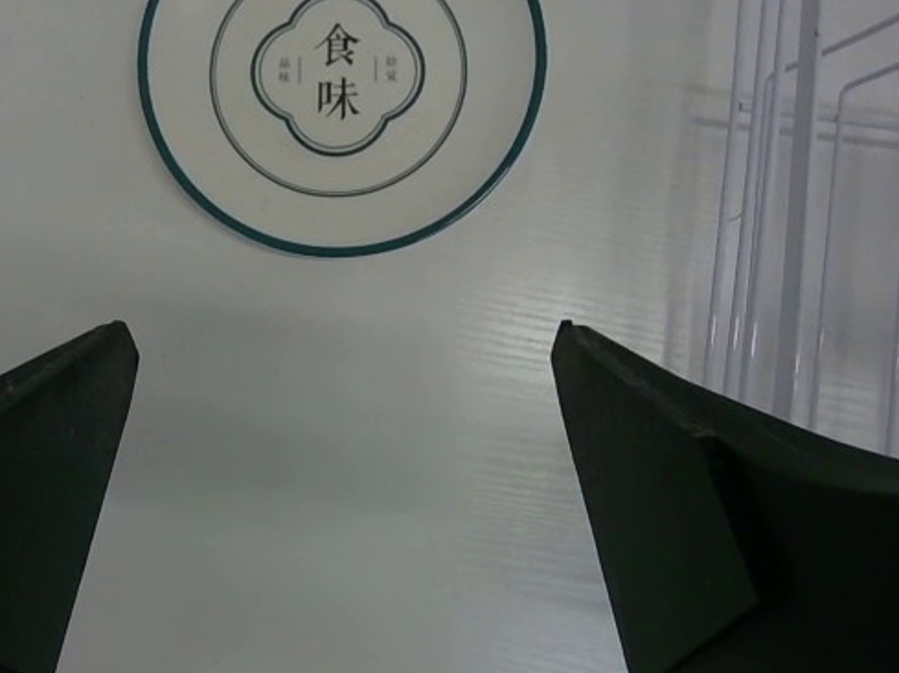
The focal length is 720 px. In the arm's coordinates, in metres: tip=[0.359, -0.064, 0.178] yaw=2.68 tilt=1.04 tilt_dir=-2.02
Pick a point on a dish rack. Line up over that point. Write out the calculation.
Dish rack: pixel (830, 324)
Where the gripper would land: (365, 361)
Error right in the picture ≈ 0.204 m
Error up in the picture ≈ 0.013 m
Picture right, in the arm's axes = (cos(yaw), sin(yaw)) = (cos(2.68), sin(2.68)) = (-0.895, 0.445)
Picture up, in the arm's axes = (-sin(yaw), cos(yaw)) = (-0.445, -0.895)
Move = error right * picture right + error up * picture up = 0.204 * (-0.895, 0.445) + 0.013 * (-0.445, -0.895) = (-0.188, 0.079) m
New position = tip + move = (0.359, -0.064) + (-0.188, 0.079) = (0.171, 0.015) m
Distance to move = sqrt((-0.188)^2 + 0.079^2) = 0.204 m
Lined up already (within 0.02 m)? 0.204 >= 0.02, so no
